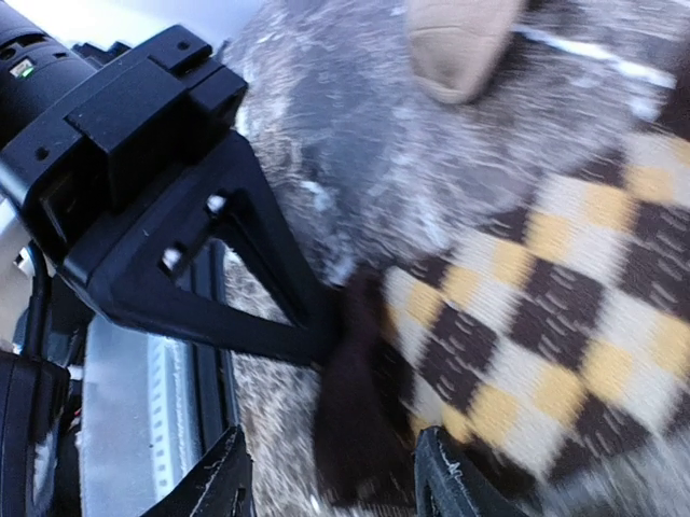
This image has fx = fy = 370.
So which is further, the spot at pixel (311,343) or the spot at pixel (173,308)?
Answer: the spot at pixel (311,343)
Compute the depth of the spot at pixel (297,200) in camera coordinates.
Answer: 0.183 m
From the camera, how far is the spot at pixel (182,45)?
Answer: 0.079 m
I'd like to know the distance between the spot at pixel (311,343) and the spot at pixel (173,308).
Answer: 0.048 m
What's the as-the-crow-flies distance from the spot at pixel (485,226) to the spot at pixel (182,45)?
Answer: 0.100 m
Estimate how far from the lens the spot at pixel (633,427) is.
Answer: 0.060 m
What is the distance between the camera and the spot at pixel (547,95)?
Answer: 0.099 m
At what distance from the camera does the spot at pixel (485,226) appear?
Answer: 0.106 m
